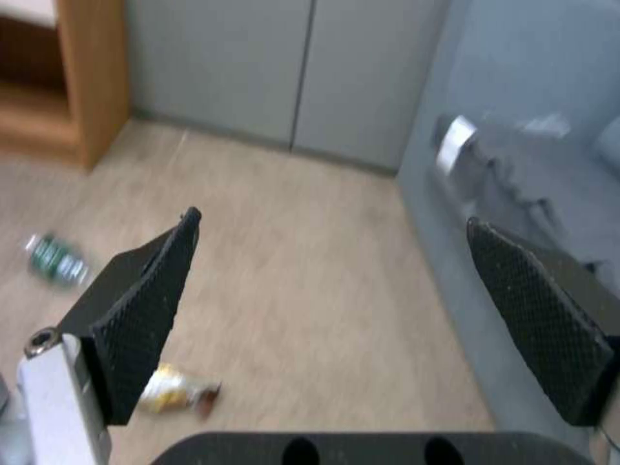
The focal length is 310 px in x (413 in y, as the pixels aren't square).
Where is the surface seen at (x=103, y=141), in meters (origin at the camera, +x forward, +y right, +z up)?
(0.881, -0.589, 0.189)

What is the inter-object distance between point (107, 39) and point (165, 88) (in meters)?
0.20

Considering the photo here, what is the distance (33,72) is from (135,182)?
18.49 inches

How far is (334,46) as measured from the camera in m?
1.00

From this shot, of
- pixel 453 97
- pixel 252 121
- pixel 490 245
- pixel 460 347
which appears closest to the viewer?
pixel 490 245

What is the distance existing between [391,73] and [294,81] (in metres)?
0.32

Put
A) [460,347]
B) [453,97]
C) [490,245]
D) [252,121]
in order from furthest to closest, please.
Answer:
[252,121]
[453,97]
[460,347]
[490,245]

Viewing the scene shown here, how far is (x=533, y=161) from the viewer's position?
25.73 inches

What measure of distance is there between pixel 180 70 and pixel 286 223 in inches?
21.15

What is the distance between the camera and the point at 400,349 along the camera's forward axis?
659mm

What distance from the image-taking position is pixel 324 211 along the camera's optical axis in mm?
947

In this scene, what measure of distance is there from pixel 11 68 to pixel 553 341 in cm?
133.3

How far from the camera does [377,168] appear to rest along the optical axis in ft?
3.95

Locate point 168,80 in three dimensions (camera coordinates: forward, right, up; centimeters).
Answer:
(102.2, -47.0, 37.0)

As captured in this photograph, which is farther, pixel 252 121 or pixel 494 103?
pixel 252 121

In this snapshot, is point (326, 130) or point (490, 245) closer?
point (490, 245)

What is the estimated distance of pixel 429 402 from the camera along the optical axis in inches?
23.16

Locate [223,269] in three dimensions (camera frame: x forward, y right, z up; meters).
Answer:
(0.697, -0.197, -0.064)

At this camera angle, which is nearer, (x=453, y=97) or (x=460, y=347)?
(x=460, y=347)

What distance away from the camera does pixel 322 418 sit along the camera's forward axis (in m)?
0.52

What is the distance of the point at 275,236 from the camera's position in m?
0.82

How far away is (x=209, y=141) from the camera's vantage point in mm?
1060

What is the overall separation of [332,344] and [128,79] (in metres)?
0.91
